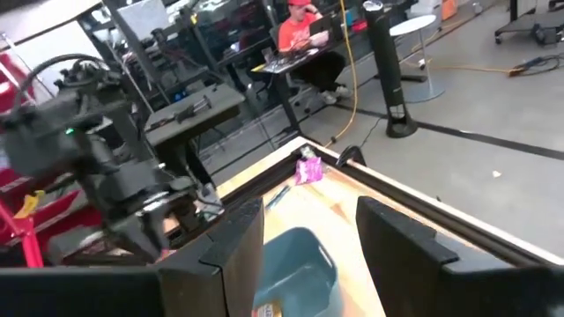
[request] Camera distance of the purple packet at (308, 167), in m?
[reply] 0.743 meters
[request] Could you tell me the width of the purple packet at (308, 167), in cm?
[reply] 7.0 centimeters
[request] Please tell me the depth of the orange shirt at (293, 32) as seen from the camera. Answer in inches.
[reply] 117.5 inches
